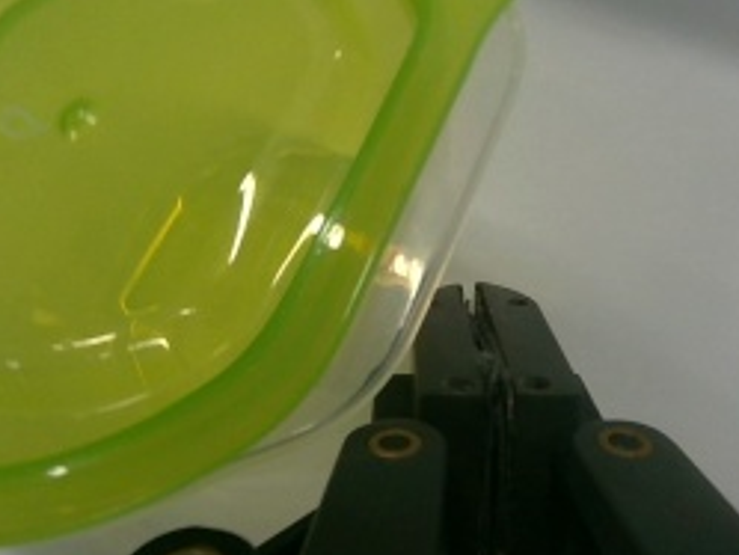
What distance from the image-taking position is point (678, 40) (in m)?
0.141

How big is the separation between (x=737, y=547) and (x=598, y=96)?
0.111 meters

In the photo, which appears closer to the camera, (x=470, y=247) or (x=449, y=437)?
(x=449, y=437)

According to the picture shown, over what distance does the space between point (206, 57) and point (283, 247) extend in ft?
0.232

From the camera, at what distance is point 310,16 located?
17.2cm

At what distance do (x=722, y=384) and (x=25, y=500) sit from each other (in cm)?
12.7

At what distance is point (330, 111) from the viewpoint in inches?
6.14

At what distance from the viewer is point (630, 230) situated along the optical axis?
0.126m

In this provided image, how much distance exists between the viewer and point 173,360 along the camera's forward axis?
129 millimetres

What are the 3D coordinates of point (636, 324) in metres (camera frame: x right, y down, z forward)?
(0.051, 0.009, 0.119)

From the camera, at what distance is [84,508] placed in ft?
0.375

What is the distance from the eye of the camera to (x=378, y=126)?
0.143 meters

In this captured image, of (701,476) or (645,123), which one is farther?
(645,123)

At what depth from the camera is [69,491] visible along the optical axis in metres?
0.115

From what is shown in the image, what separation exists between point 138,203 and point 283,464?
3.23 inches

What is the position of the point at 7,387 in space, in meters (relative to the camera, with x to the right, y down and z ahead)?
(-0.078, 0.024, 0.144)

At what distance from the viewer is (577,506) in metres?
0.066

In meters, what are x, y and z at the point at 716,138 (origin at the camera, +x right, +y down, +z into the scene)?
(0.072, -0.029, 0.129)

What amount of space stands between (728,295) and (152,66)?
0.153 m

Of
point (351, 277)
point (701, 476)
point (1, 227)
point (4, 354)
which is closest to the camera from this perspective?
point (701, 476)

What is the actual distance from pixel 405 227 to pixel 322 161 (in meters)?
0.029

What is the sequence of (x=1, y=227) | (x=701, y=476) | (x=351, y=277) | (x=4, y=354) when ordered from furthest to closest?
(x=1, y=227) > (x=4, y=354) > (x=351, y=277) > (x=701, y=476)

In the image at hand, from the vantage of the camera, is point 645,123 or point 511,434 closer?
point 511,434
